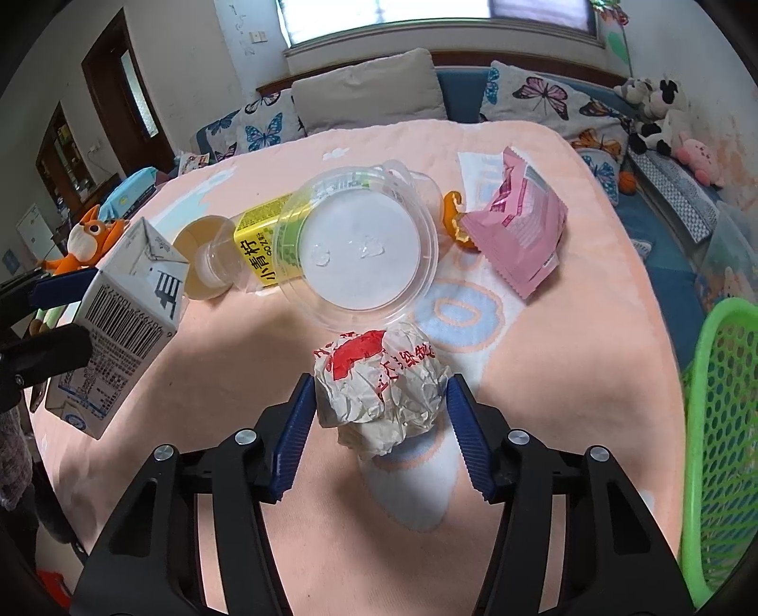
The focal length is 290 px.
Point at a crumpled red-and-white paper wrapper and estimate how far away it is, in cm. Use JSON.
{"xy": [379, 383], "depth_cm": 10.0}
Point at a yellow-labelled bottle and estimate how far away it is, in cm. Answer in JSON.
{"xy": [261, 246], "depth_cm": 18.4}
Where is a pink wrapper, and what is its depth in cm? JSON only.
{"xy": [516, 227], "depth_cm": 14.3}
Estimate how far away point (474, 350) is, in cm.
15.4
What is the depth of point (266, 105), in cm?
98.9
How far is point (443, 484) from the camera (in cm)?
11.2
